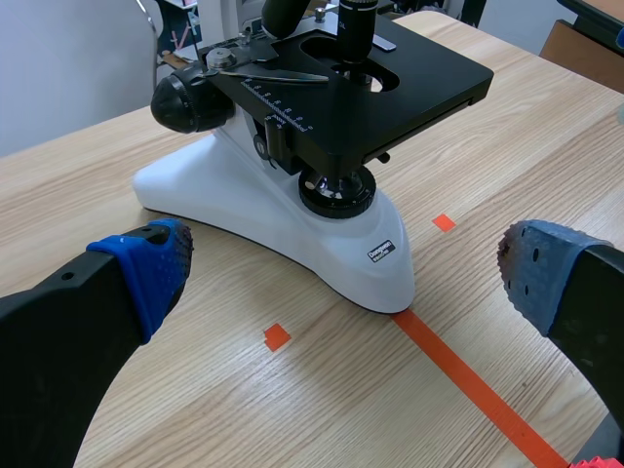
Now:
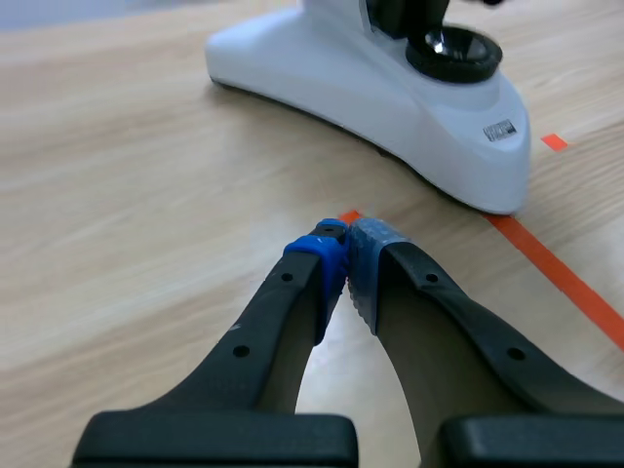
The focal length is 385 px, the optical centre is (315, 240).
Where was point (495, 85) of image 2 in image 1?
[375, 211]
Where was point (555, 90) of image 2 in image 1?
[446, 165]
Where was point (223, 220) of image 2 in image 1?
[167, 354]
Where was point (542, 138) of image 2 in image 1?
[434, 221]
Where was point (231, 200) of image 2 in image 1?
[172, 331]
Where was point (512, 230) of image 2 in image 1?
[407, 322]
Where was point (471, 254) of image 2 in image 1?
[373, 352]
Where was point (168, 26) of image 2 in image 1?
[100, 145]
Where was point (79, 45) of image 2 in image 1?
[19, 180]
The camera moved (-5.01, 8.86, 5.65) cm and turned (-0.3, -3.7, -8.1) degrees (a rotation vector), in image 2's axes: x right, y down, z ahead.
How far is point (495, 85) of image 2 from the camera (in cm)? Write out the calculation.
In image 1: (375, 211)
Lens distortion: small
With the camera's turn undone = (375, 211) rotated by (0.3, 3.7, 8.1) degrees = (404, 219)
Disparity in y = 219 − 85 = 134 px
Pixels from centre = 219 − 240 = -21 px
Depth = (focal length × move down − pixels from centre × move ahead) ÷ disparity = (385 × 8.86 − (-21) × 5.65) ÷ 134 = (3411.1 − (-118.65)) ÷ 134 = 3529.75 ÷ 134 = 26.3 cm
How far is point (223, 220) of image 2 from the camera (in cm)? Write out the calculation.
In image 1: (167, 354)
Lens distortion: small
With the camera's turn undone = (167, 354) rotated by (0.3, 3.7, 8.1) degrees = (181, 329)
Disparity in y = 329 − 220 = 109 px
Pixels from centre = 329 − 240 = 89 px
Depth = (focal length × move down − pixels from centre × move ahead) ÷ disparity = (385 × 8.86 − 89 × 5.65) ÷ 109 = (3411.1 − 502.85) ÷ 109 = 2908.25 ÷ 109 = 26.7 cm
